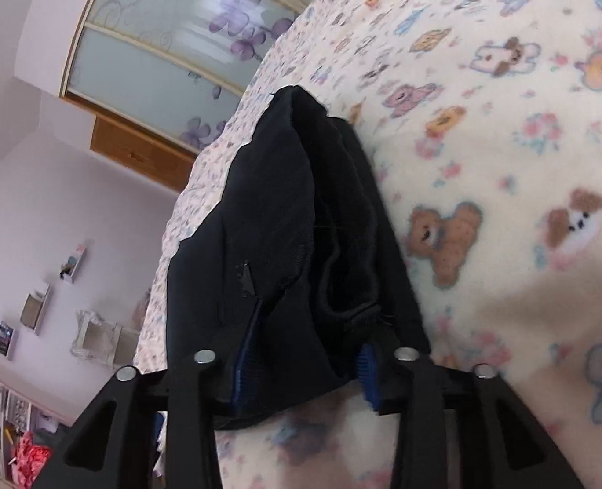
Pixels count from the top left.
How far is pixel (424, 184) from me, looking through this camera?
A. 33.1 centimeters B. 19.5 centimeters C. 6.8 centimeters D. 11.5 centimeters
D
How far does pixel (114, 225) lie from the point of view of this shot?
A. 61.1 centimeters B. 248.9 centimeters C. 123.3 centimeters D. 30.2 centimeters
B
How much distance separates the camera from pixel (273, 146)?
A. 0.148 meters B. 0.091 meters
A
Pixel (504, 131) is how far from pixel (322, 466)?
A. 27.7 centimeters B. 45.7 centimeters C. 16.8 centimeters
C
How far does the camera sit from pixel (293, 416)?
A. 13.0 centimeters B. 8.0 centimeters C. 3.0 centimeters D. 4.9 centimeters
A
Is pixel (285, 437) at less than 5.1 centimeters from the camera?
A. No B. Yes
A
